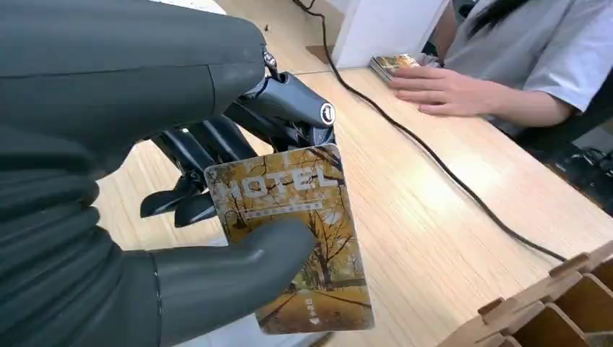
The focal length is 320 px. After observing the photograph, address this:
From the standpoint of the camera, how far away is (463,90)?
2.088ft

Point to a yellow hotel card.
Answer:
(334,249)
